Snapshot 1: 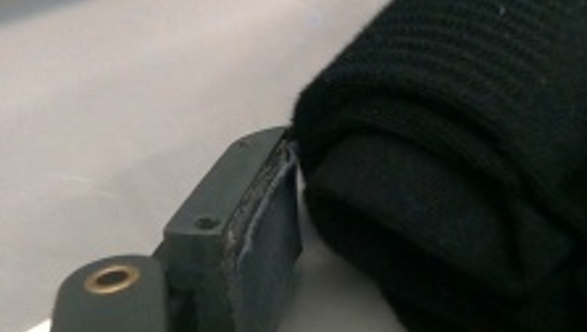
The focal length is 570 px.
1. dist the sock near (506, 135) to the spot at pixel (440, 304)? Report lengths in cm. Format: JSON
{"value_cm": 3.0}
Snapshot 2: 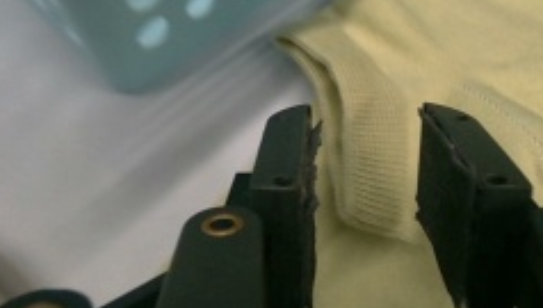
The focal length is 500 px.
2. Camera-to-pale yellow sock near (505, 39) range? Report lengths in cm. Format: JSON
{"value_cm": 15.2}
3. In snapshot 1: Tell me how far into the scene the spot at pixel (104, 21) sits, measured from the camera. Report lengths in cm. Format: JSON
{"value_cm": 13.5}
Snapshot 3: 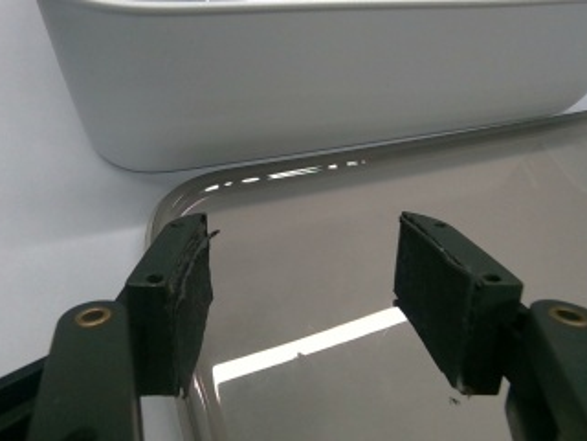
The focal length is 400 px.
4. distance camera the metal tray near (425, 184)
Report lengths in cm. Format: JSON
{"value_cm": 20.2}
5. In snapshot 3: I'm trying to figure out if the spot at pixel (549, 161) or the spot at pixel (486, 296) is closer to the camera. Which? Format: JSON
{"value": "spot at pixel (486, 296)"}
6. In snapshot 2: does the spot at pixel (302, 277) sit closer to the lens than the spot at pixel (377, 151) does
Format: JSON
{"value": true}
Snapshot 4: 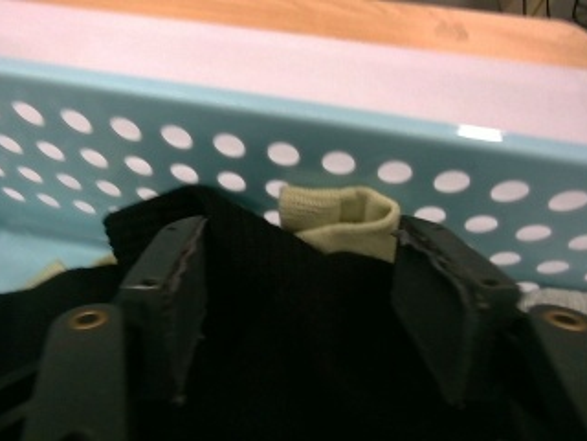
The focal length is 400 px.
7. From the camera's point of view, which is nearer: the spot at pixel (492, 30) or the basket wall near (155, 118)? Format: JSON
{"value": "basket wall near (155, 118)"}
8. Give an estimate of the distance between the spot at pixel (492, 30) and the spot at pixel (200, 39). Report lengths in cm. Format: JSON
{"value_cm": 21.2}
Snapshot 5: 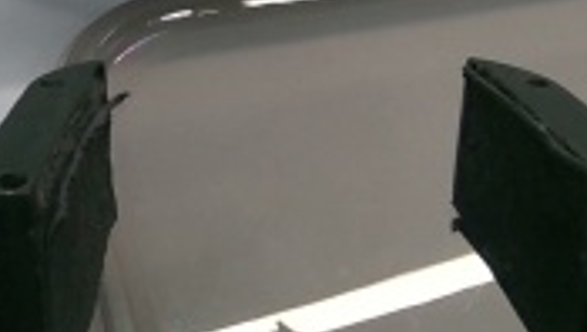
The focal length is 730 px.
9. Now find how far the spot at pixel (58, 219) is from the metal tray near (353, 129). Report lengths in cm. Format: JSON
{"value_cm": 10.4}
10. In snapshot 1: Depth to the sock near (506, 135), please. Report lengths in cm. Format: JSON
{"value_cm": 8.6}
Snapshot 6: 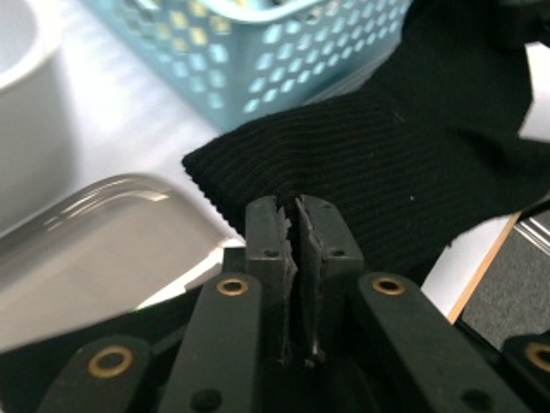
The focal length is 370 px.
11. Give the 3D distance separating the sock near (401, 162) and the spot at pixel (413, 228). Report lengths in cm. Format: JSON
{"value_cm": 3.1}
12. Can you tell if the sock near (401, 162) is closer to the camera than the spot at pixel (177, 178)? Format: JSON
{"value": true}
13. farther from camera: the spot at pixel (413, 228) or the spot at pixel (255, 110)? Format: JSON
{"value": "spot at pixel (255, 110)"}
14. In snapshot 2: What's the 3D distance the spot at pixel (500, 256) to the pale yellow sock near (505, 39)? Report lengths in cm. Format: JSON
{"value_cm": 10.2}
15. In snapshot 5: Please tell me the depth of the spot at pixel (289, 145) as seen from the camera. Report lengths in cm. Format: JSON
{"value_cm": 16.3}
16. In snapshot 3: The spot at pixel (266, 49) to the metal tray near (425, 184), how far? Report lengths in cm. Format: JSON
{"value_cm": 10.7}
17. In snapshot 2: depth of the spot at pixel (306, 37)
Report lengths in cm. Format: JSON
{"value_cm": 13.6}
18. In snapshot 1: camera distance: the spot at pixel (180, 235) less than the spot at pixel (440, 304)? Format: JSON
{"value": true}
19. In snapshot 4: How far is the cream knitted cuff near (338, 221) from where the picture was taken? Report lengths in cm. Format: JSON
{"value_cm": 10.3}
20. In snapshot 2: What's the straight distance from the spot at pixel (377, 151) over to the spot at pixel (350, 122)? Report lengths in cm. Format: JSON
{"value_cm": 0.9}
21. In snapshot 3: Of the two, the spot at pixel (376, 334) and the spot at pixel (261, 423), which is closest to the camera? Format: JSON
{"value": "spot at pixel (261, 423)"}
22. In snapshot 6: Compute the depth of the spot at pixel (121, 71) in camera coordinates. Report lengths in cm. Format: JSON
{"value_cm": 22.7}
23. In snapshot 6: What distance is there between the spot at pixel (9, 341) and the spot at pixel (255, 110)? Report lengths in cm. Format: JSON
{"value_cm": 16.1}
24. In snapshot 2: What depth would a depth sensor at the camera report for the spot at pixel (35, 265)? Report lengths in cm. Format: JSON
{"value_cm": 12.4}
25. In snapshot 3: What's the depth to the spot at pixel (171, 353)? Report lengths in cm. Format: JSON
{"value_cm": 7.0}
